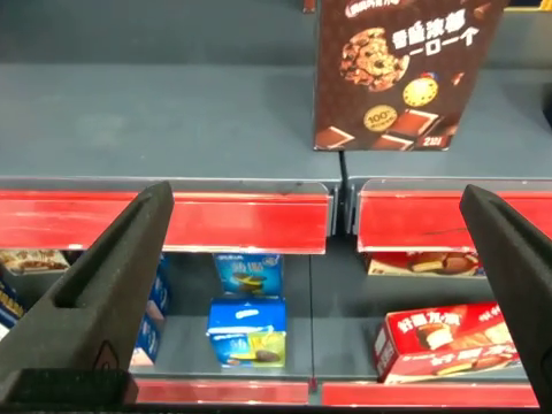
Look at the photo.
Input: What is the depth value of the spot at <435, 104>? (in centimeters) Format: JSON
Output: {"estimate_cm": 21.6}
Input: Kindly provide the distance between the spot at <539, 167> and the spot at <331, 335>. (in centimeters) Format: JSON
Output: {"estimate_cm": 43.9}
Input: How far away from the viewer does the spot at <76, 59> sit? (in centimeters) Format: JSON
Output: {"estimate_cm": 34.4}
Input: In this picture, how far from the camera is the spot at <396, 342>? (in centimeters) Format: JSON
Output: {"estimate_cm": 47.4}
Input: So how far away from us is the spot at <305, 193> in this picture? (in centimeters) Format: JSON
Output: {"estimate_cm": 22.9}
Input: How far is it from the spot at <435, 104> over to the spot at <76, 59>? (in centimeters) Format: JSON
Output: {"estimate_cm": 31.0}
